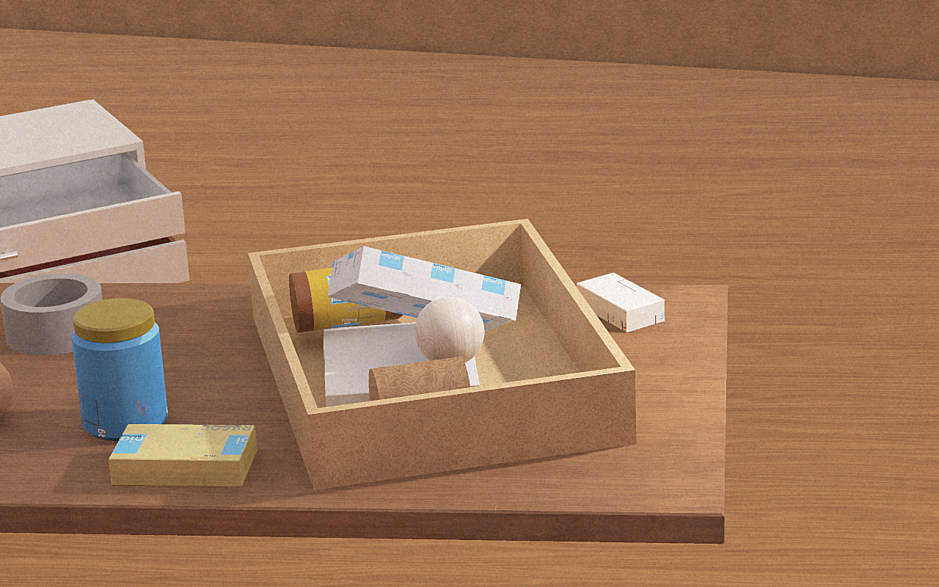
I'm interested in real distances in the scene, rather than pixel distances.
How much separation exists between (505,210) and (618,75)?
0.965 metres

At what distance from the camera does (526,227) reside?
2410 millimetres

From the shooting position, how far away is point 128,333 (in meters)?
2.112

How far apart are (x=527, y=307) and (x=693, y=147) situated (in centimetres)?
289.9

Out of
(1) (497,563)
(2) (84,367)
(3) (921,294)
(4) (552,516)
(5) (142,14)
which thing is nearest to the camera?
(4) (552,516)

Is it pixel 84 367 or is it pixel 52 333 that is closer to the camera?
pixel 84 367

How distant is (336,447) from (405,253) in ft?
1.361

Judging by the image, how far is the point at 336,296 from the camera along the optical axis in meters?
2.233

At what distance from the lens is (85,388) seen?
7.015ft

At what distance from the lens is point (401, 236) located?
94.51 inches

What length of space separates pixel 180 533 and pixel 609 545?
5.263 ft

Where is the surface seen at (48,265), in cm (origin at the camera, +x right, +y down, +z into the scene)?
(-73.1, -4.9, 397.6)

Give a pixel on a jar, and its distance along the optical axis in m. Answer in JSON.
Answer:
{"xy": [118, 367], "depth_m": 2.117}

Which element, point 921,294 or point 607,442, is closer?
point 607,442

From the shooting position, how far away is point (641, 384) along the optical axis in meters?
2.218

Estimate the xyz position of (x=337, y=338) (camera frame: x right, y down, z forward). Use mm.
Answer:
(-132, 45, 2293)

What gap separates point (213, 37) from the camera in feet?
20.363

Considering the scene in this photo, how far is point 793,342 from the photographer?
4.229 m

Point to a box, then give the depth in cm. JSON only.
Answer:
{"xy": [418, 285], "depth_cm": 218.6}
